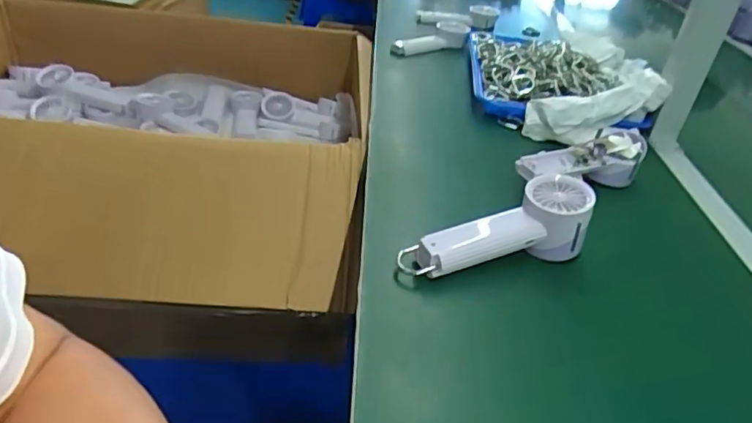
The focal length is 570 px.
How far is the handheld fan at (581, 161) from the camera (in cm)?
66.3
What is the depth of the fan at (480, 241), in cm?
53.2
